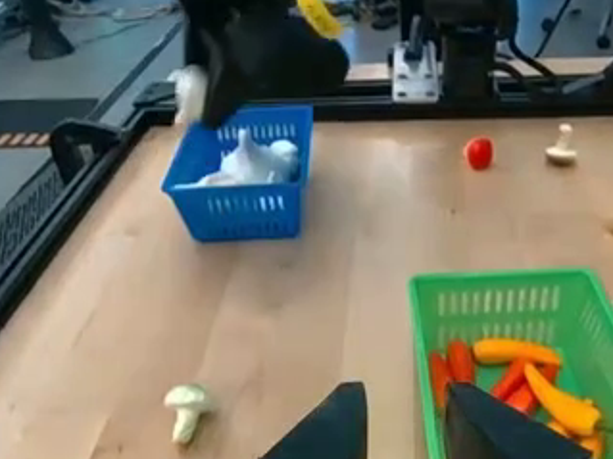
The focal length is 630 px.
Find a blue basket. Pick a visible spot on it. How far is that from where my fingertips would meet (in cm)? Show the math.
Where the fingertips would meet: at (406, 422), depth ≈ 11.0 cm
Blue basket: at (243, 212), depth ≈ 50.0 cm
Ahead = object depth - fingertip depth = 50.0 - 11.0 = 39.0 cm
Right of the fingertips ≈ -9.5 cm
Down from the fingertips ≈ -10.0 cm
Straight-line distance = √(ahead² + right² + down²) = √(39.0² + (-9.5)² + (-10.0)²) = 41.4 cm
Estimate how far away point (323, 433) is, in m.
0.084
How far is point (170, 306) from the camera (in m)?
0.464
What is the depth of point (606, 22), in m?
3.348
